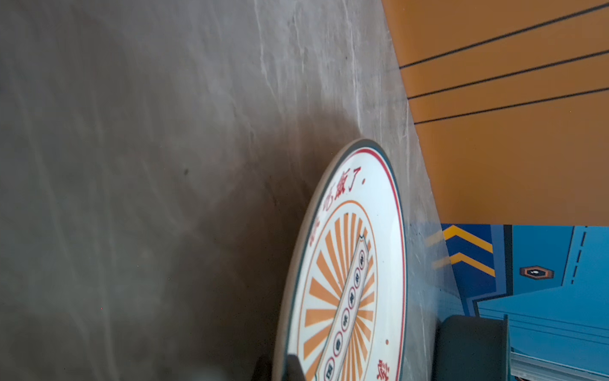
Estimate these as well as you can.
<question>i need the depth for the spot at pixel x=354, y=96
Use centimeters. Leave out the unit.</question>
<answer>19.7</answer>
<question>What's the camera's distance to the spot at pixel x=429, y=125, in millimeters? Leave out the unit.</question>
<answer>371</answer>
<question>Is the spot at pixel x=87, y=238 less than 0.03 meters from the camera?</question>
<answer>No</answer>
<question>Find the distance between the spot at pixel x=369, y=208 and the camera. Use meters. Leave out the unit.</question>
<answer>0.180</answer>
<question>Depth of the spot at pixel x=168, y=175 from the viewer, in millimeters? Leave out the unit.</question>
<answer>84</answer>
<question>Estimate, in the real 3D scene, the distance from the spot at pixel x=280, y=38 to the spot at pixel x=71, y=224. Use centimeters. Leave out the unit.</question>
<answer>10.9</answer>
